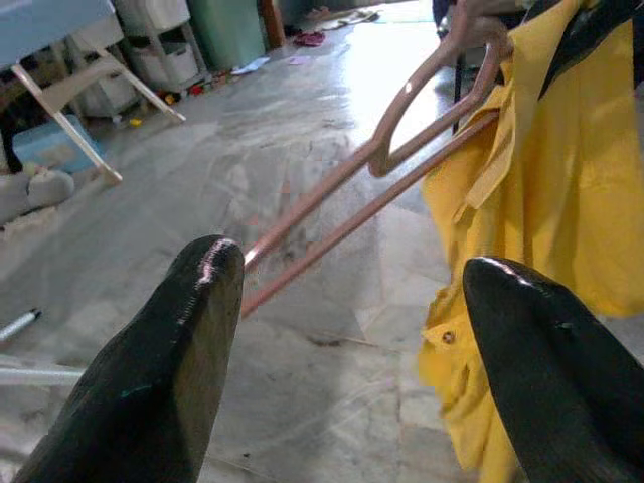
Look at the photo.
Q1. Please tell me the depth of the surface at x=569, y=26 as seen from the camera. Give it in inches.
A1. about 9 inches

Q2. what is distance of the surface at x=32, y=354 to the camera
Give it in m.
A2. about 1.03 meters

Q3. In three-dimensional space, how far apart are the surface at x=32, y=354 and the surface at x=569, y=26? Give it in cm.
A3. about 126 centimeters

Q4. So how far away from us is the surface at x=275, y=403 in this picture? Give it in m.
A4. about 0.85 meters

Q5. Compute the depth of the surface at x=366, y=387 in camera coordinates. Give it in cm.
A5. about 84 centimeters

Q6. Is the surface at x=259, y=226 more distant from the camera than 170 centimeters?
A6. nope

